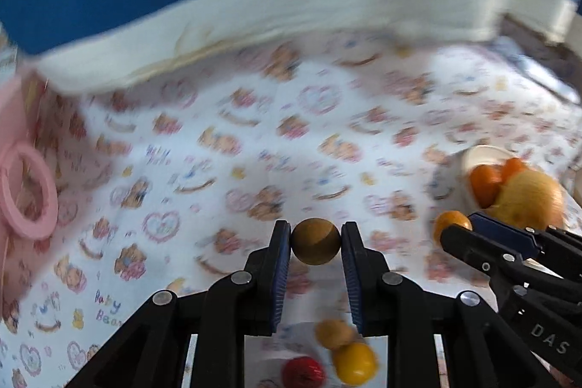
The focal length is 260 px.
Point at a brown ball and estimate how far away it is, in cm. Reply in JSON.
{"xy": [316, 242], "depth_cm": 11.4}
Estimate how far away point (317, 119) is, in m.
0.256
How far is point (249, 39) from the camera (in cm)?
15.4
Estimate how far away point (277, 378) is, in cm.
12.6
